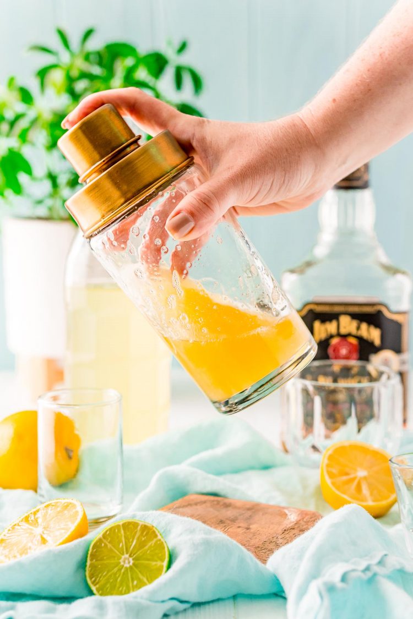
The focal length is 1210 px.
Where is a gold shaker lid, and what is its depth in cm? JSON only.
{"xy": [115, 167], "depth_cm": 69.4}
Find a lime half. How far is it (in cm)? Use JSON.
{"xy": [125, 558], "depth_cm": 70.3}
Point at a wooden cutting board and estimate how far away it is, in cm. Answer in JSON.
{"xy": [248, 520], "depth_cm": 79.1}
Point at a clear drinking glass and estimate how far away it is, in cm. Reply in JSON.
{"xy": [81, 449], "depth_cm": 82.7}
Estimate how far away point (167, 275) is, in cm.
71.9
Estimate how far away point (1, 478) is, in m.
0.877
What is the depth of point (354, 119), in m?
0.795
